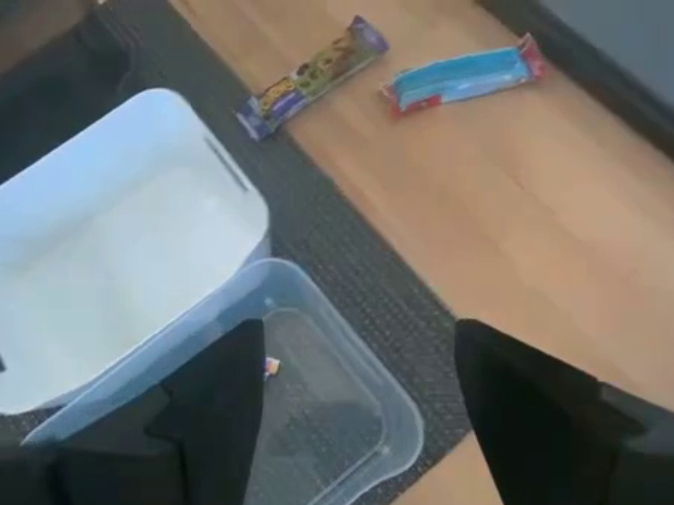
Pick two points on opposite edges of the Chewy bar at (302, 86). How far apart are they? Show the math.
Real span ≈ 13.7 cm
Edge pixels: (247, 129), (376, 30)
Span in pixels = √((376 - 247)² + (129 - 30)²) = 163 px
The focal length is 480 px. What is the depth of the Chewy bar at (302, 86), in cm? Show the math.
Depth = focal length · real span / span in pixels = 480 · 13.7 / 163 = 40.3 cm
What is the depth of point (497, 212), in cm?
36.6
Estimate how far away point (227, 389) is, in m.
0.078
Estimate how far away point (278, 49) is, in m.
0.424
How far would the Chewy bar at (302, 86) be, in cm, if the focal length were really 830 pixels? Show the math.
Depth = focal length · real span / span in pixels = 830 · 13.7 / 163 = 69.8 cm
